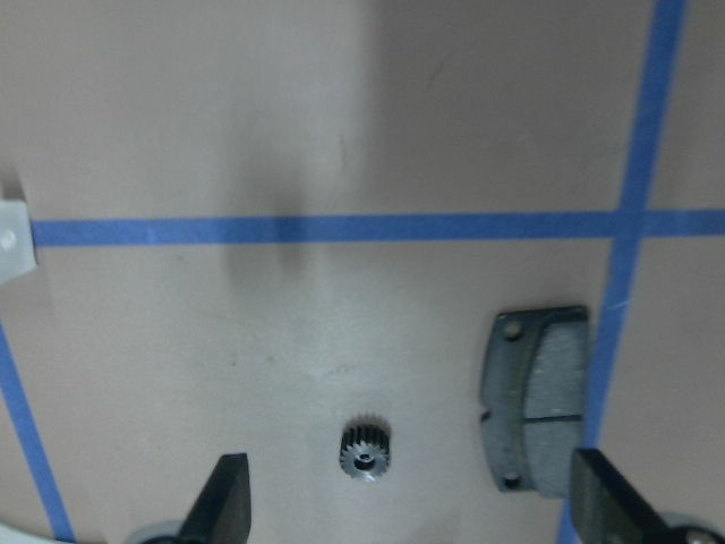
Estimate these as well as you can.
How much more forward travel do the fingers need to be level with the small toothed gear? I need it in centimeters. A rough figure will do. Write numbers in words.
Five centimetres
